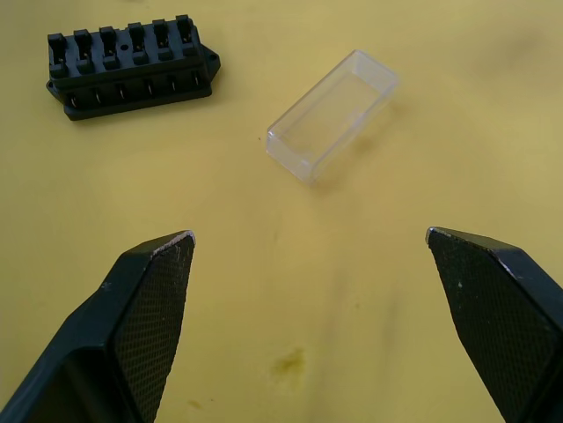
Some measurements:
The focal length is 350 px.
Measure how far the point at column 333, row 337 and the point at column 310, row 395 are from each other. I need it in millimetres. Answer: It's about 28 millimeters.
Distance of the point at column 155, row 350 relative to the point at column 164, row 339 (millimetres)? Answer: Close to 5 millimeters.
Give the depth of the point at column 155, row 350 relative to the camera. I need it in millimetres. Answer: It's about 70 millimeters away.
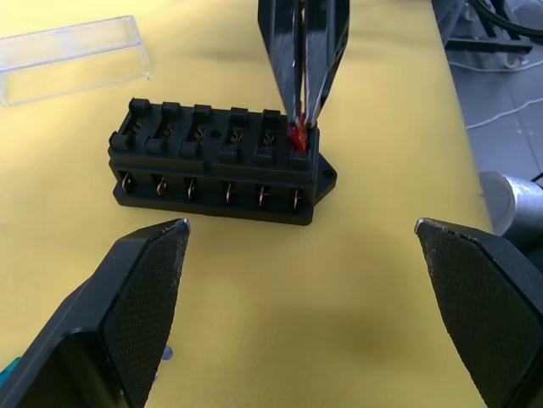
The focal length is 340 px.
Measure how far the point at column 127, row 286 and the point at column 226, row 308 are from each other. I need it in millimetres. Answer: It's about 78 millimeters.
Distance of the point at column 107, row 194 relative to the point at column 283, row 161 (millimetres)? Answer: Close to 99 millimeters.
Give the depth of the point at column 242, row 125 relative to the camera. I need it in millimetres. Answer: It's about 155 millimeters away.
